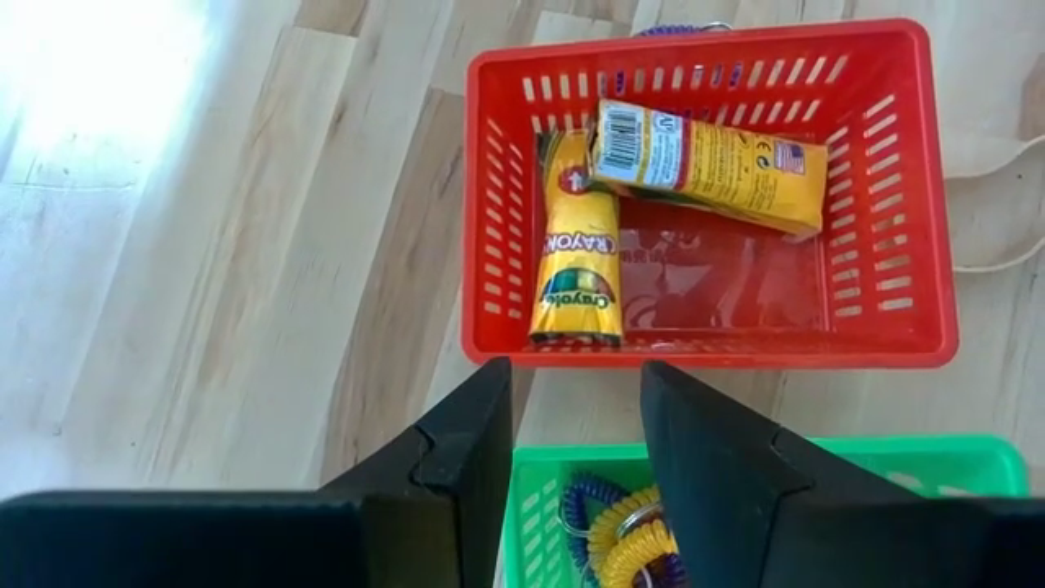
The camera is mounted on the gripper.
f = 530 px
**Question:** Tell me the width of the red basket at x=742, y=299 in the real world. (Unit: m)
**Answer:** 0.151m

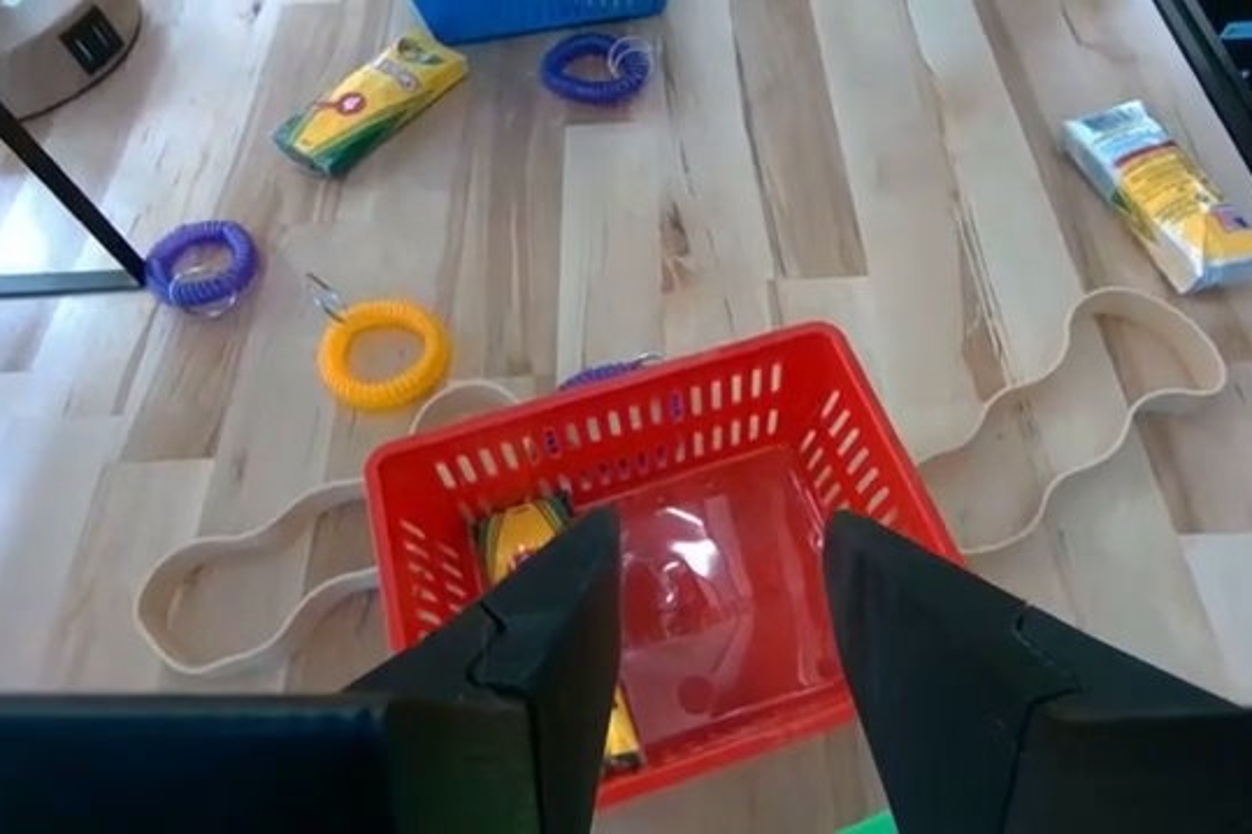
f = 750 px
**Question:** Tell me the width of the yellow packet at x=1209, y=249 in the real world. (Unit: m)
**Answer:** 0.036m

